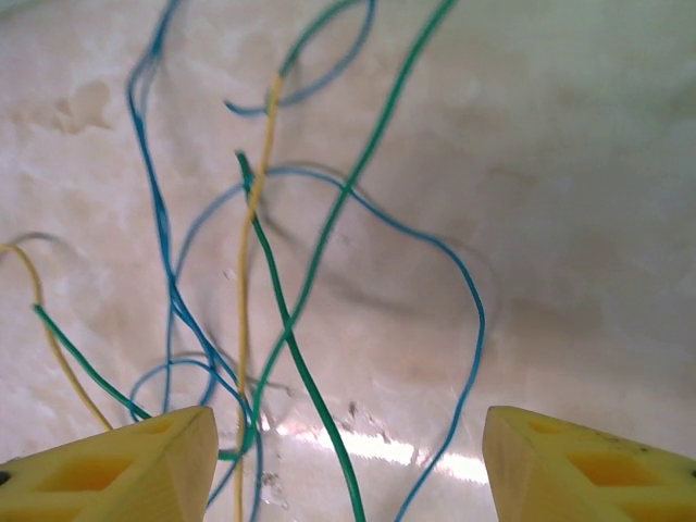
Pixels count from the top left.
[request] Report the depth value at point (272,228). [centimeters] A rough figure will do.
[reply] 19 cm
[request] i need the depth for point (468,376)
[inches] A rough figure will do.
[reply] 6 in
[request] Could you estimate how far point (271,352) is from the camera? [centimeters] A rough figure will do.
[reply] 19 cm
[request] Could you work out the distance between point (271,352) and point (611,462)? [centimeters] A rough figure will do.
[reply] 14 cm
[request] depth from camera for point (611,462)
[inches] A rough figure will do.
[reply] 3 in
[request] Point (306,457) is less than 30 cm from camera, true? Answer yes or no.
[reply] yes
